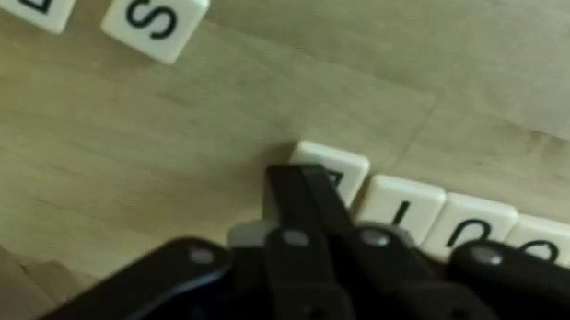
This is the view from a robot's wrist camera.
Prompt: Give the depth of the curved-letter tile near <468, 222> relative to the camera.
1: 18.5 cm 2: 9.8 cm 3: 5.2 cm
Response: 1

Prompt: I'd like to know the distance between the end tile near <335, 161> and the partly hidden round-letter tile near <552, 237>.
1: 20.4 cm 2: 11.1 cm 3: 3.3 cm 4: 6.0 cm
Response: 4

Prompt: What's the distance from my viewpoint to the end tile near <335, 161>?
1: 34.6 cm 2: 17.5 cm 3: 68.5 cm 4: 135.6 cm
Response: 2

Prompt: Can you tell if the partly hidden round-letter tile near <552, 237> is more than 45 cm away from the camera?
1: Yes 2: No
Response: 2

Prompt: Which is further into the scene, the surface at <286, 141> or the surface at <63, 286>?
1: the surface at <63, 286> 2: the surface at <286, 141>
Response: 1

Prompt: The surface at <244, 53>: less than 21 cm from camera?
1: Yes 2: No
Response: 1

